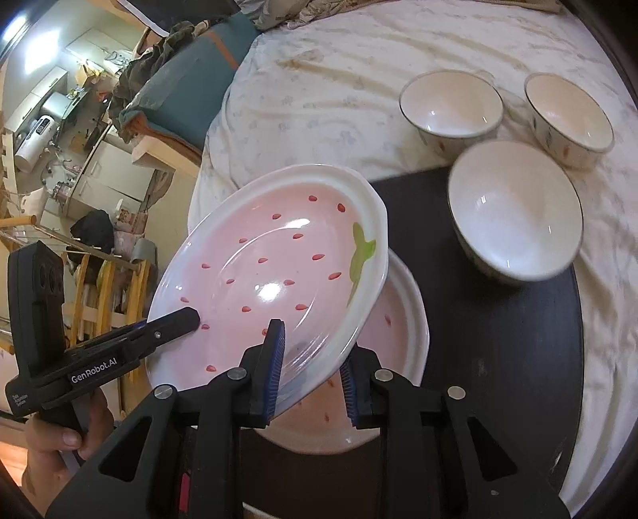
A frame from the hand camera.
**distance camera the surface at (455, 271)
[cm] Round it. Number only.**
18

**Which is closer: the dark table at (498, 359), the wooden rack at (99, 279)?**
dark table

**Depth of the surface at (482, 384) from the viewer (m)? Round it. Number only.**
0.14

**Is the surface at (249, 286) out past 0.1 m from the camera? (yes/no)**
Yes.

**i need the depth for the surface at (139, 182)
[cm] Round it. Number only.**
201

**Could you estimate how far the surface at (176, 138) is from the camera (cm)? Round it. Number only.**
42

